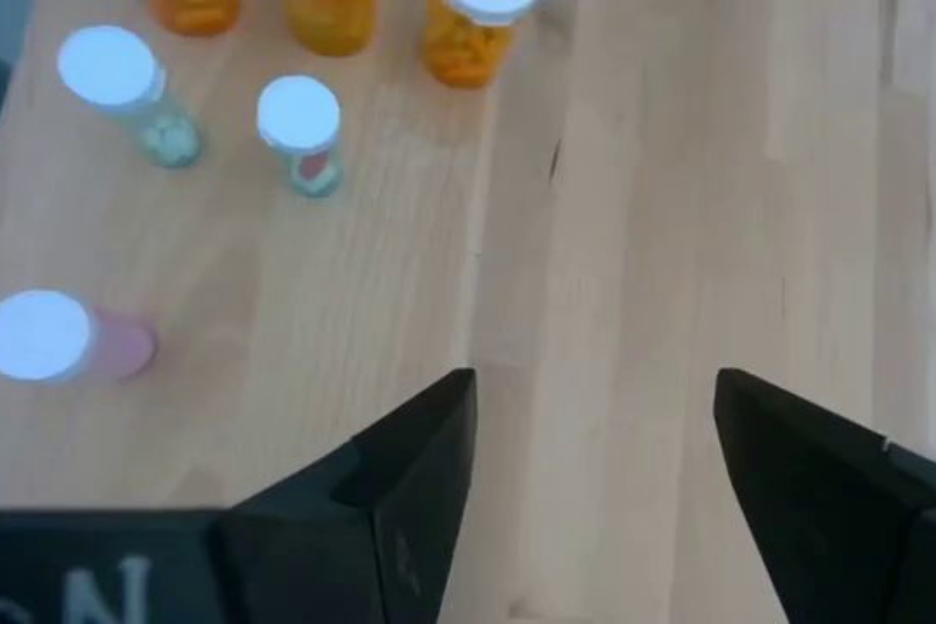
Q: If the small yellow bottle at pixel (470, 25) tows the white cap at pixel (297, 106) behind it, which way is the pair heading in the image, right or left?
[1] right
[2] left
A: [1]
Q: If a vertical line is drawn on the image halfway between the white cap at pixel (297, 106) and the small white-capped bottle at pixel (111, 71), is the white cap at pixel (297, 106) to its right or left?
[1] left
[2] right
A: [2]
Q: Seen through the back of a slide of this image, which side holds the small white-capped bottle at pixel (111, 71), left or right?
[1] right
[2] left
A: [1]
